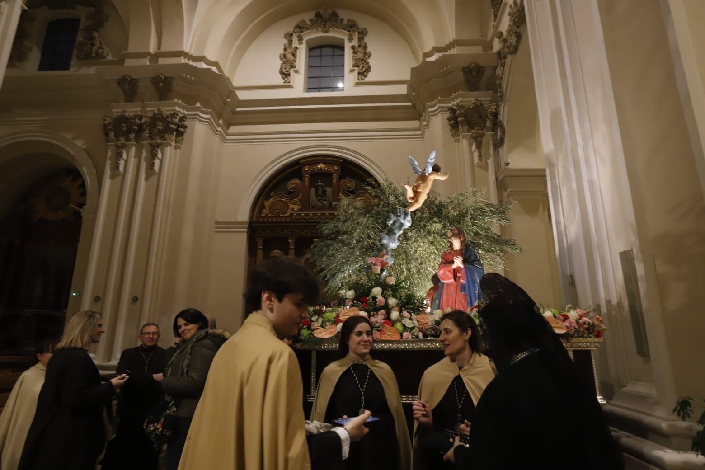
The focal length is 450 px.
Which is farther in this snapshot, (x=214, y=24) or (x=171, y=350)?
(x=214, y=24)

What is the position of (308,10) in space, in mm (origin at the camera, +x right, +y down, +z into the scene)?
(-1087, -5602, 11211)

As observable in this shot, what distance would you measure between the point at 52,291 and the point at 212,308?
418 cm

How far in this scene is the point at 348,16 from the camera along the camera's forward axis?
11.2 metres

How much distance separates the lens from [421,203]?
19.6 feet

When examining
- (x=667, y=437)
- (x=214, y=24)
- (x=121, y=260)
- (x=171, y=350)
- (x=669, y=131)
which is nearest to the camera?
(x=667, y=437)

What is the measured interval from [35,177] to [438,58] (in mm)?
9707

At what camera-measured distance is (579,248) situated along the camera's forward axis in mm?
3578

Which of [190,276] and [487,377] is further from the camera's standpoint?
[190,276]

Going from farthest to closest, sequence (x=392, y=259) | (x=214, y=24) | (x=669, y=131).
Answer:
1. (x=214, y=24)
2. (x=392, y=259)
3. (x=669, y=131)

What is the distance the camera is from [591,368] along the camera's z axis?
3127 mm

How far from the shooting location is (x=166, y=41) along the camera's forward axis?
9477 millimetres

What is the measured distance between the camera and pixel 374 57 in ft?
35.4

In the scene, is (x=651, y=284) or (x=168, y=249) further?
(x=168, y=249)

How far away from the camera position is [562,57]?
3.88 metres

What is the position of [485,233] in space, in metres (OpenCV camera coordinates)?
(1.81, -0.02, 6.13)

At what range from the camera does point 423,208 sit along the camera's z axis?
20.8ft

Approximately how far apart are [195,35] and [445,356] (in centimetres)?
897

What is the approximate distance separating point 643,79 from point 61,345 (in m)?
4.38

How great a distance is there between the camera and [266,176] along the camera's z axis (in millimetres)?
9867

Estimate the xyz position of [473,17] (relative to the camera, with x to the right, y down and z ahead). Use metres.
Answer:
(2.47, -4.42, 9.15)

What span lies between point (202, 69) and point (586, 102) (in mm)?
7685

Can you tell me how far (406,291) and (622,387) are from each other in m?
2.28
